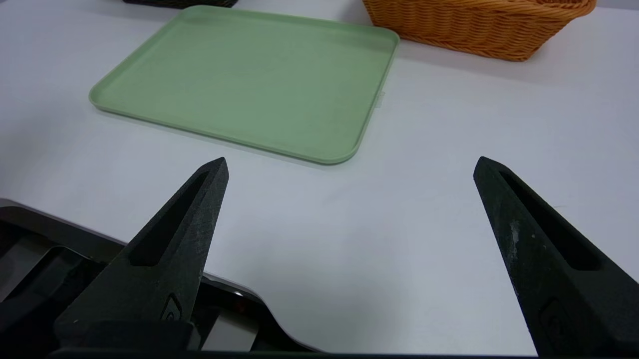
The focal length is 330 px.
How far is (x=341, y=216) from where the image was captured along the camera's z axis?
31.4cm

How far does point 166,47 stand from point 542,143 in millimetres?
537

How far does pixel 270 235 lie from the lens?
0.31 meters

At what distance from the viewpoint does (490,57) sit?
43.8cm

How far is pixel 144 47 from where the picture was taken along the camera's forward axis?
497 mm

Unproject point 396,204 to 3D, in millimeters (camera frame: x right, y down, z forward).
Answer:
(72, 22, 317)

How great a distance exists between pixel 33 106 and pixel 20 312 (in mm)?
311

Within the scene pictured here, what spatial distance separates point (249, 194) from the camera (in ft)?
1.11

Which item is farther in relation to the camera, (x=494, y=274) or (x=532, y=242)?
(x=494, y=274)

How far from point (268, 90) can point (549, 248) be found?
15.60 inches

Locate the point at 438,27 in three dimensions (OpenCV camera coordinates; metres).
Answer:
(0.156, -0.207, 0.431)

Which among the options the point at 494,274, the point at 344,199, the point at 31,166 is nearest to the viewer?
the point at 494,274

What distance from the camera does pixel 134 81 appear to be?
1.512 feet

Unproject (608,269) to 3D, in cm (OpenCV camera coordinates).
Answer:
(6.3, 2.0, 7.1)

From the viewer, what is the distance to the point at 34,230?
373 millimetres

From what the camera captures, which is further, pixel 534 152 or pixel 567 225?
pixel 534 152

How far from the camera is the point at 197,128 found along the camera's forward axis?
39.6 centimetres

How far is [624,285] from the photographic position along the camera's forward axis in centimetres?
6.7

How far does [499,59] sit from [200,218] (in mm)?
476

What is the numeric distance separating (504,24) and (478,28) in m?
0.03

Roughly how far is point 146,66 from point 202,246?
48.9cm

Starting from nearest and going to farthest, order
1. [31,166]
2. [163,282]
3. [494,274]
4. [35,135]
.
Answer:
[163,282] → [494,274] → [31,166] → [35,135]

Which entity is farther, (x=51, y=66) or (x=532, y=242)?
(x=51, y=66)
